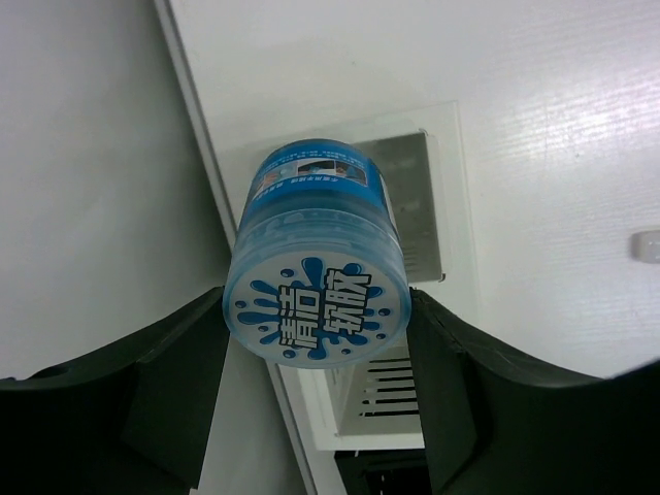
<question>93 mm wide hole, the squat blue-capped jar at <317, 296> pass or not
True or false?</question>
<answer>true</answer>
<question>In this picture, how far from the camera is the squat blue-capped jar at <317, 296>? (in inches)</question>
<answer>5.0 in</answer>
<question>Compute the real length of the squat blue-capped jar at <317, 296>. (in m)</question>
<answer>0.090 m</answer>
